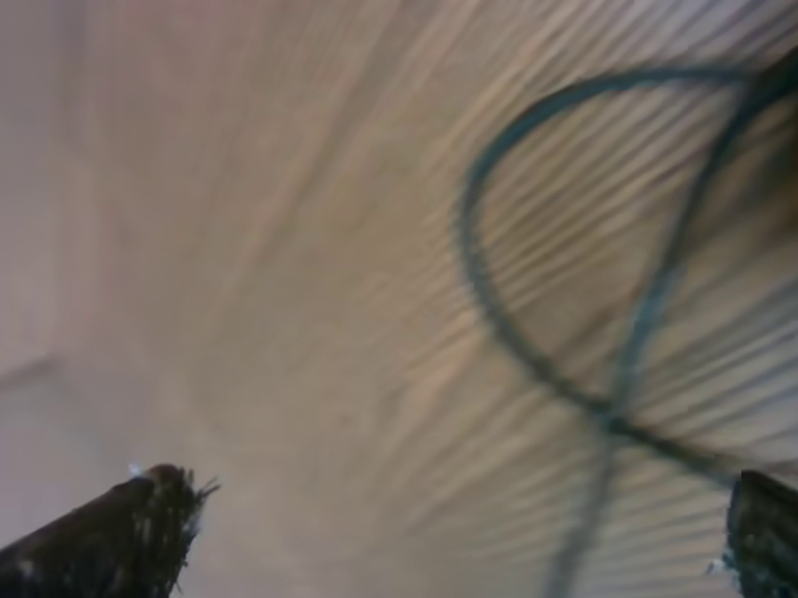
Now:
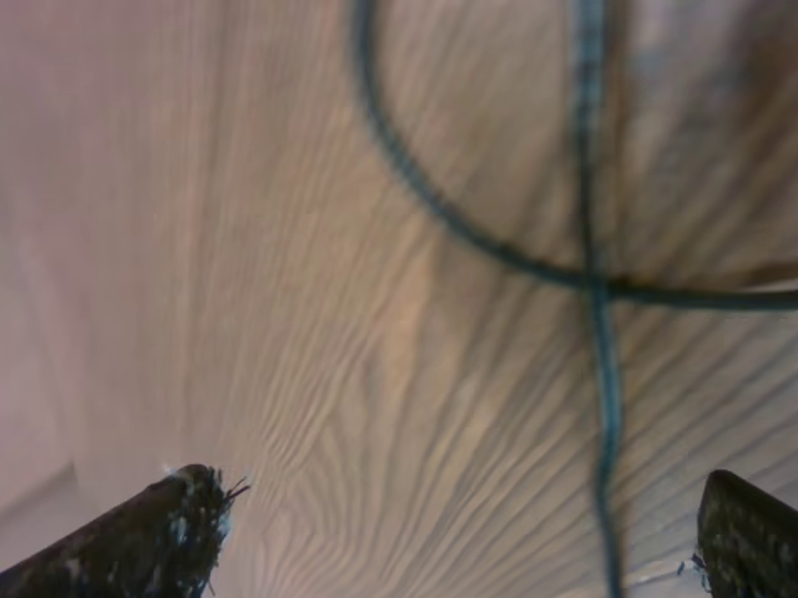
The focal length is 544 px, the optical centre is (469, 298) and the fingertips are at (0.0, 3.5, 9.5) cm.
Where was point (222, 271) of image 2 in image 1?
[281, 278]
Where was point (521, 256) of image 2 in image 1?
[551, 372]
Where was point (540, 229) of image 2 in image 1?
[578, 358]
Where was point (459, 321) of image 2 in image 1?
[482, 395]
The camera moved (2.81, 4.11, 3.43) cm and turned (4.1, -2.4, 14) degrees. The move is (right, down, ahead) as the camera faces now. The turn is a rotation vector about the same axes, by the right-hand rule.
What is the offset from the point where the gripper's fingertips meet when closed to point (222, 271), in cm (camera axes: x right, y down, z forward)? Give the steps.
In image 1: (281, 278)
Lens distortion: small
With the camera's turn undone = (281, 278) rotated by (-4.1, 2.4, -14) degrees = (311, 359)
Shift in x = 311 − 222 = 89 px
Pixels from centre = 311 − 469 = -158 px
Depth = (focal length × move right − pixels from centre × move ahead) ÷ shift = (544 × 2.81 − (-158) × 3.43) ÷ 89 = (1528.64 − (-541.94)) ÷ 89 = 2070.58 ÷ 89 = 23.3 cm
Right of the camera = (x − centre x) × depth ÷ focal length = (222 − 469) × 23.3 ÷ 544 = -10.6 cm
Down from the camera = (y − centre y) × depth ÷ focal length = (271 − 298) × 23.3 ÷ 544 = -1.2 cm
Offset = (right, down, depth) − fingertips = (-10.6, -1.2, 23.3) − (0.0, 3.5, 9.5) = (-10.6, -4.7, 13.8) cm
Is that point where the fingertips would close? no
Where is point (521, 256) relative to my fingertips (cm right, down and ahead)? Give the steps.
In image 1: (551, 372)
Lens distortion: small
With the camera's turn undone = (551, 372) rotated by (-4.1, 2.4, -14) degrees = (596, 387)
Shift in y = 387 − 256 = 131 px
Pixels from centre = 387 − 298 = 89 px
Depth = (focal length × move down − pixels from centre × move ahead) ÷ shift = (544 × 4.11 − 89 × 3.43) ÷ 131 = (2235.84 − 305.27) ÷ 131 = 1930.57 ÷ 131 = 14.7 cm
Right of the camera = (x − centre x) × depth ÷ focal length = (521 − 469) × 14.7 ÷ 544 = 1.4 cm
Down from the camera = (y − centre y) × depth ÷ focal length = (256 − 298) × 14.7 ÷ 544 = -1.1 cm
Offset = (right, down, depth) − fingertips = (1.4, -1.1, 14.7) − (0.0, 3.5, 9.5) = (1.4, -4.6, 5.2) cm
Is that point where the fingertips would close? no
